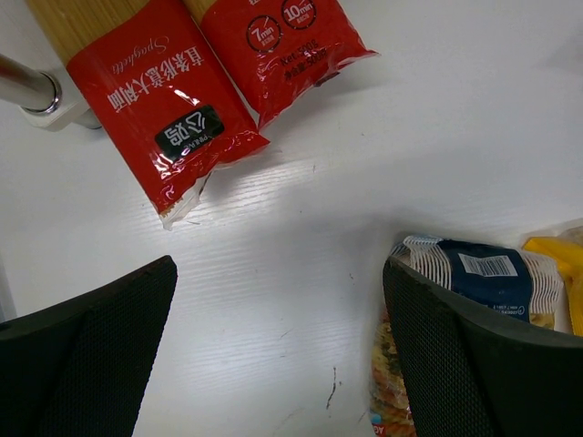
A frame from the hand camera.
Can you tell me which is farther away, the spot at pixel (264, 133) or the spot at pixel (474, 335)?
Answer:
spot at pixel (264, 133)
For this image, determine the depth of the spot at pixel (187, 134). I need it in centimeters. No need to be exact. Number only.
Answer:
22
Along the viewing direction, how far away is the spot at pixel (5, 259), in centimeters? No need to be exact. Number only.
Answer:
32
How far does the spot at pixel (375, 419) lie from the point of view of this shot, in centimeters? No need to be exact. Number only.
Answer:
30
